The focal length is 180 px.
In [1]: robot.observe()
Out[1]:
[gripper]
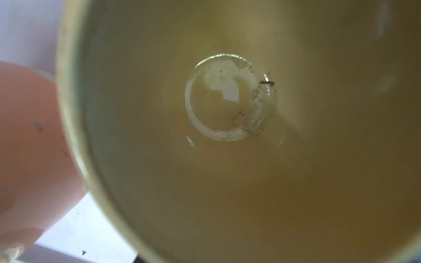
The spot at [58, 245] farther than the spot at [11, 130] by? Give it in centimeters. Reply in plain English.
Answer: Just about 8.1 centimetres.
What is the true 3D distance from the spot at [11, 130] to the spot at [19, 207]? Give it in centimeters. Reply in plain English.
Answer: Roughly 2.5 centimetres.
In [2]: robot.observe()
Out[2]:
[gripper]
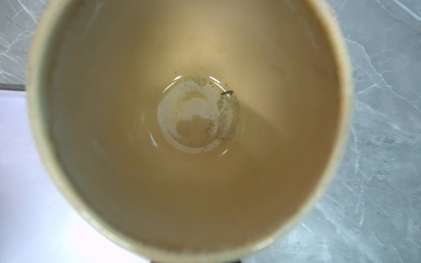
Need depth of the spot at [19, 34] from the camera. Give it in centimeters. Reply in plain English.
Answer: 19.3 centimetres from the camera.
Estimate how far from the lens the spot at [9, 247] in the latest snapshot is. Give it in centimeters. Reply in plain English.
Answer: The spot at [9, 247] in the latest snapshot sits about 18.2 centimetres away.
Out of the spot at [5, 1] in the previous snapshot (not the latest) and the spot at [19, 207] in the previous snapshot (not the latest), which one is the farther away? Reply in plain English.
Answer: My answer is the spot at [5, 1] in the previous snapshot (not the latest).
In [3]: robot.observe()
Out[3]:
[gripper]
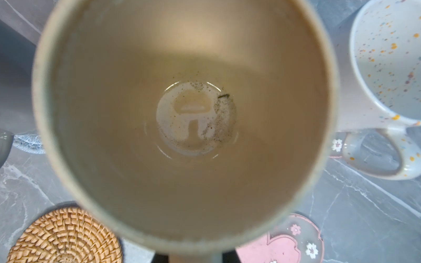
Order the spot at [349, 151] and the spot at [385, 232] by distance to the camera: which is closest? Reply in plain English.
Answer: The spot at [349, 151] is closest.
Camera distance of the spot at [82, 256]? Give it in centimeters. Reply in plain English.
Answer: Maybe 16.9 centimetres.
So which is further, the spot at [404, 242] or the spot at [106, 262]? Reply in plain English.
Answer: The farther one is the spot at [404, 242].
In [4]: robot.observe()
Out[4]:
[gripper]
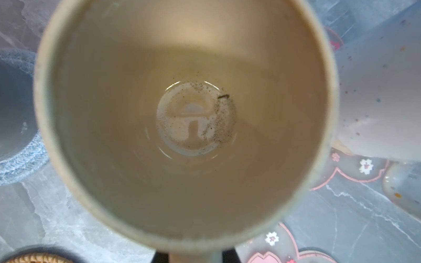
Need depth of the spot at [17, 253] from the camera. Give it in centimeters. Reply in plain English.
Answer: Depth: 13.4 centimetres.
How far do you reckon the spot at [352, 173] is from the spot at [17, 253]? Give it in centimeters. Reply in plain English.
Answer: Around 30.2 centimetres, point to point.
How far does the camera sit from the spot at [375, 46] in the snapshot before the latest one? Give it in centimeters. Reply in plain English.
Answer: The depth is 17.3 centimetres.
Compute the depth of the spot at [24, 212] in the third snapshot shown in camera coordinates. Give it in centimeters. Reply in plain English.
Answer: 16.7 centimetres or so.
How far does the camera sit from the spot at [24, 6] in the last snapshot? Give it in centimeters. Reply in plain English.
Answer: Roughly 14.1 centimetres from the viewpoint.
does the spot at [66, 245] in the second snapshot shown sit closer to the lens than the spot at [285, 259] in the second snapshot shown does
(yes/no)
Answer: yes
